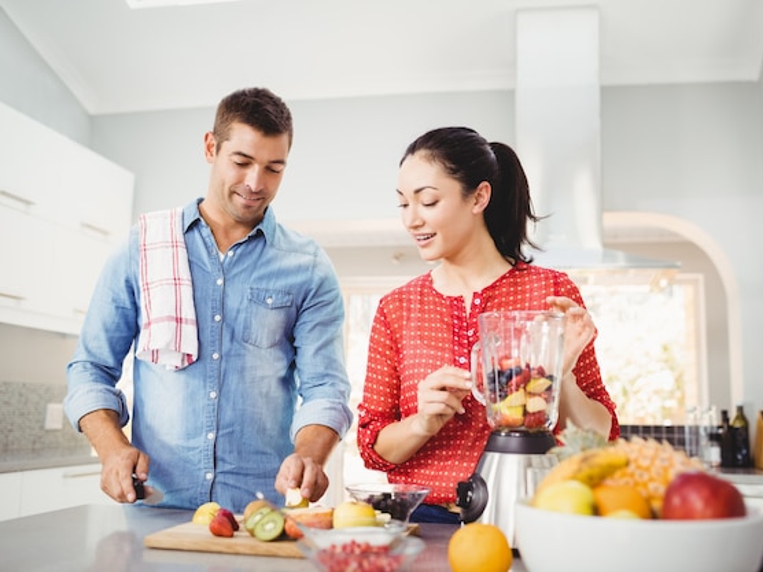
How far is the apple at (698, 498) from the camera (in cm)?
72.3
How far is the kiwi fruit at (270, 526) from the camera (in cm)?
108.3
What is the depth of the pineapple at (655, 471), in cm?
79.1
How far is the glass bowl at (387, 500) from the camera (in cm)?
113.1
